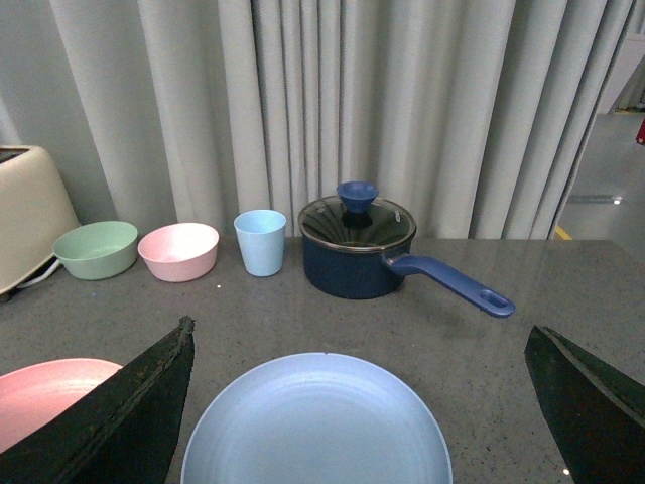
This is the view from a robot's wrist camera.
How far do I shift left or right to line up with the pink plate at pixel (36, 392)?
A) right 29.7 cm
B) left 29.7 cm
B
My fingers vs the bottom plate at pixel (309, 417): how far apart, left to right?
A) left 2.1 cm
B) right 2.1 cm
A
How much more forward travel do the fingers need to be level with the pink plate at pixel (36, 392)?
A) 13.7 cm
B) 19.6 cm
B
Seen from my wrist camera, is the bottom plate at pixel (309, 417) above or below my line, and how far?
A) down 27.5 cm
B) up 27.5 cm
A
Homework: in the wrist camera image, how far above or below the gripper axis is the pink plate at pixel (36, 392)?
A) down 25.8 cm
B) up 25.8 cm
A
how far till the fingertips are even with the bottom plate at pixel (309, 417)
A) 28.5 cm
B) 18.2 cm
B
